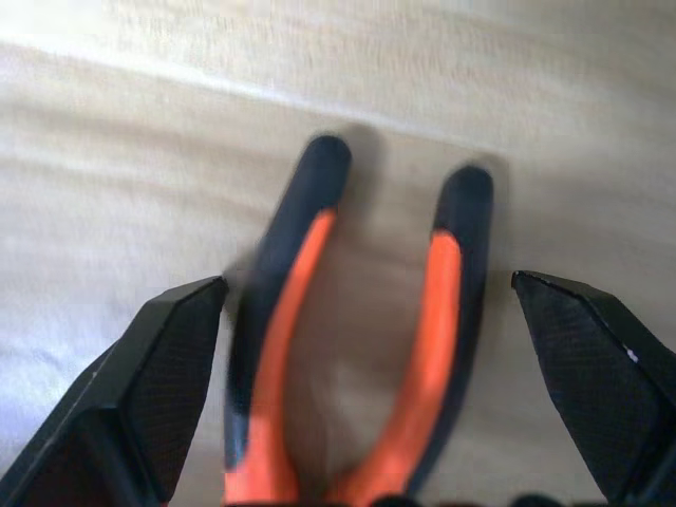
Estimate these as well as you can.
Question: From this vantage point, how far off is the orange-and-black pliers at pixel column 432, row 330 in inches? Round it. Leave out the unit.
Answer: 4

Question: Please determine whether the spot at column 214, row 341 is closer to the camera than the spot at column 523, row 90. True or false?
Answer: True.

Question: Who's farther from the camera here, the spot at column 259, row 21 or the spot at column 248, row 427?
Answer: spot at column 259, row 21

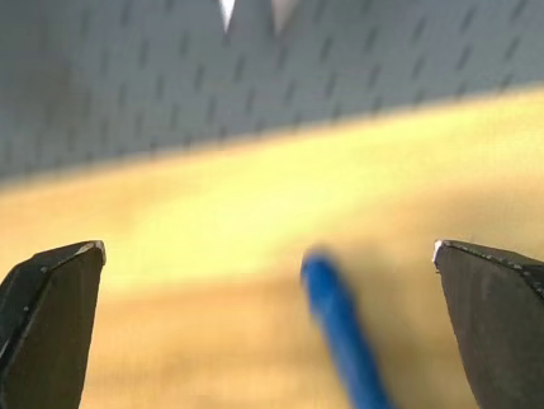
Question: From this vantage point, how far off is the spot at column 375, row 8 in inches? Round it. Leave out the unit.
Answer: 10

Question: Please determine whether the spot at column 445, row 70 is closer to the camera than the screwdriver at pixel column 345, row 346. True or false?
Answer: False.

